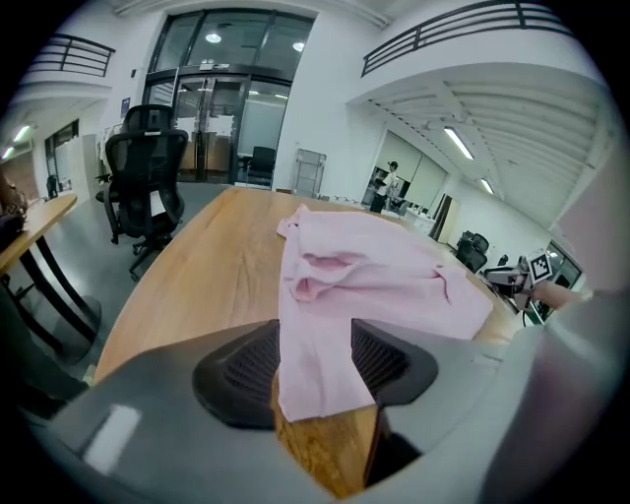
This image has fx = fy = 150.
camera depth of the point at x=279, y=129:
2.74 m
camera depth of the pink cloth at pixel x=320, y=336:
0.15 m
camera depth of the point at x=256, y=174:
2.78 m
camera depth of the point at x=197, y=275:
0.17 m
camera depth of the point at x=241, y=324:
0.14 m
